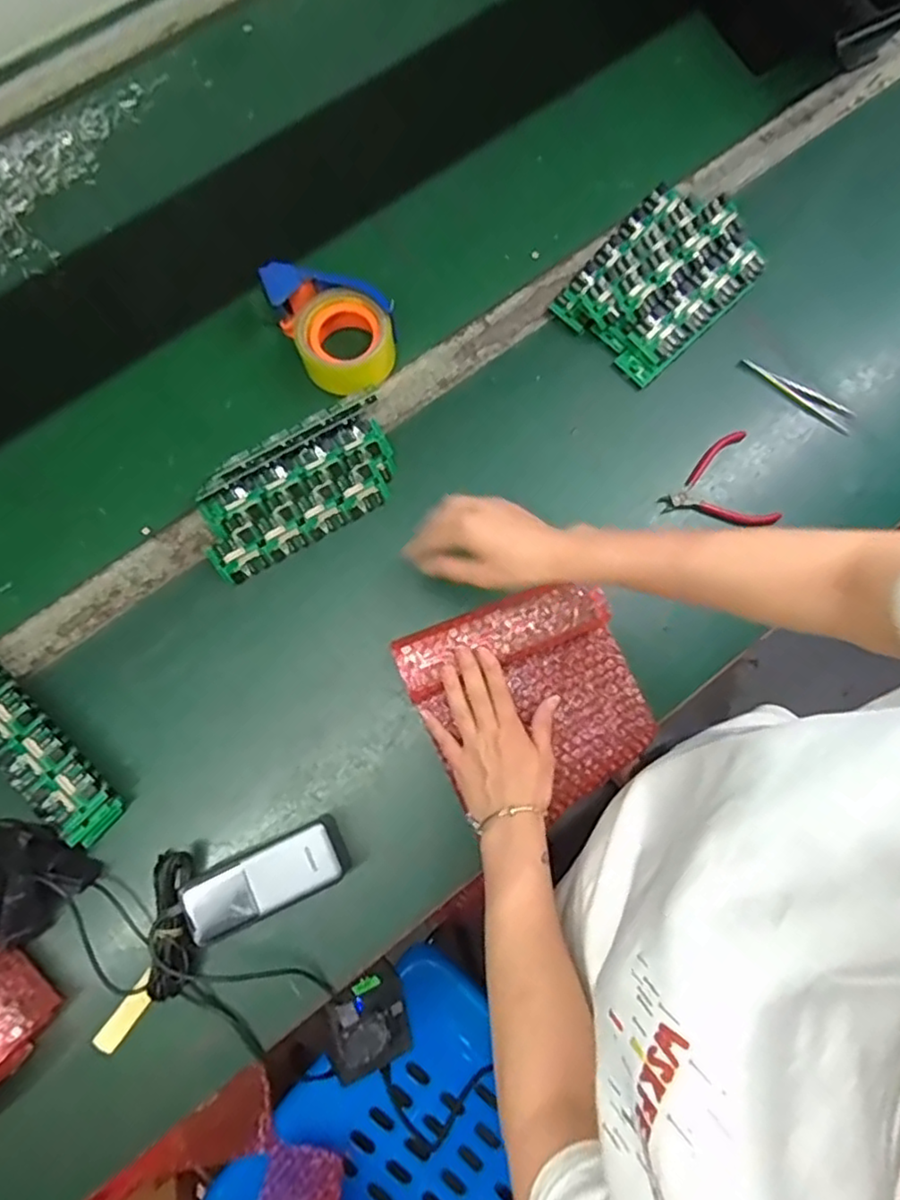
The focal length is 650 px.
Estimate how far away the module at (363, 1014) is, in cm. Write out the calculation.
Opposite edges: (385, 959), (345, 1085)
Real size across the view ~ 11.8 cm
Size in the image = sqrt((385 - 345)**2 + (1085 - 959)**2) = 132 px
Depth = focal length * real size / size in the image = 650 * 11.8 / 132 = 58.1 cm
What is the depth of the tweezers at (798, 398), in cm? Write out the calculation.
Opposite edges: (739, 361), (848, 423)
Real size across the view ~ 13.1 cm
Size in the image = sqrt((848 - 739)**2 + (423 - 361)**2) = 125 px
Depth = focal length * real size / size in the image = 650 * 13.1 / 125 = 68.1 cm
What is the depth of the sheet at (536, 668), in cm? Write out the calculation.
Opposite edges: (474, 609), (558, 819)
Real size across the view ~ 21.0 cm
Size in the image = sqrt((558 - 474)**2 + (819 - 609)**2) = 226 px
Depth = focal length * real size / size in the image = 650 * 21.0 / 226 = 60.4 cm
